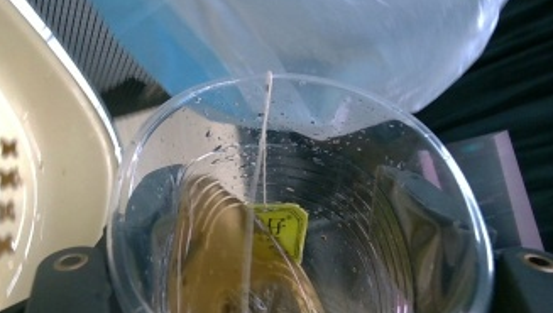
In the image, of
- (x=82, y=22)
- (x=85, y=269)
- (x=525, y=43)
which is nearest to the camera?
(x=85, y=269)

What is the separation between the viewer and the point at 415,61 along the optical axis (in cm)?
15.9

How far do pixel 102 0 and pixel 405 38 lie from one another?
11.6cm

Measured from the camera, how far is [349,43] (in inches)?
5.86

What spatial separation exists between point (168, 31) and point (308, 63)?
58 millimetres

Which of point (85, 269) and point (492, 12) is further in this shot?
point (492, 12)

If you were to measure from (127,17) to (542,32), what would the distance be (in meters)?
2.46

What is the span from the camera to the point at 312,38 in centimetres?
14.6

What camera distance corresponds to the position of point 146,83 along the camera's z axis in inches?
9.12

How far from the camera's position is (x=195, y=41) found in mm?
145

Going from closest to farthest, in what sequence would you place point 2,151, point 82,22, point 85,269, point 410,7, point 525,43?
point 85,269 < point 2,151 < point 410,7 < point 82,22 < point 525,43

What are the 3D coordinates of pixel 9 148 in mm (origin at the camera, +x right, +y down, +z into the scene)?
(-93, -3, 119)

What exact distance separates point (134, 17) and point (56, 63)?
0.111 ft

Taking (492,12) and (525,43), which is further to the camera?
(525,43)

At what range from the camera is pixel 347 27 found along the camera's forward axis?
143mm

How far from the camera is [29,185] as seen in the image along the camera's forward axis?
0.402 ft

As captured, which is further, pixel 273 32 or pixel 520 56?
pixel 520 56

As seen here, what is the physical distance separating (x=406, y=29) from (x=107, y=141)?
120 millimetres

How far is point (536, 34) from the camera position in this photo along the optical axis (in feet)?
6.76

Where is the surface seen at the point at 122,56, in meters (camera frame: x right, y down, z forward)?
(-0.085, -0.055, 0.198)

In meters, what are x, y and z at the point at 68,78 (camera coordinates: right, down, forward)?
(-0.072, -0.027, 0.122)

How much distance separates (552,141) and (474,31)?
2284 mm

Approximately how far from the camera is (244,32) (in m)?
0.14
